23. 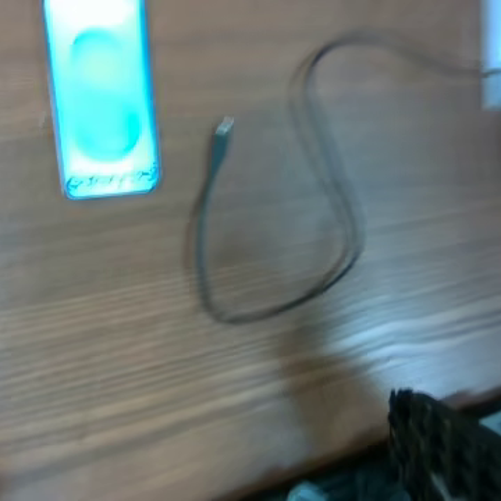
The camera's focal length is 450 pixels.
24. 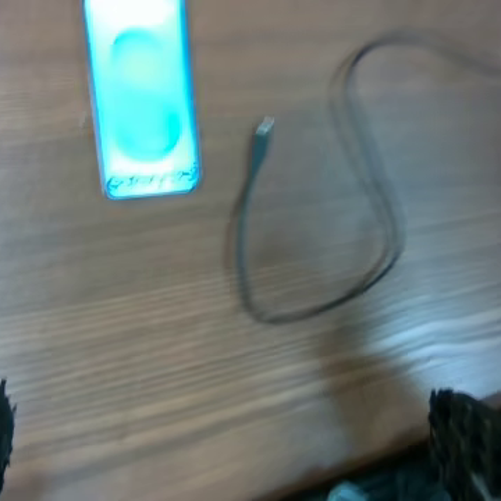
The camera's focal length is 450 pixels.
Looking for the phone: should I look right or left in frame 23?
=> left
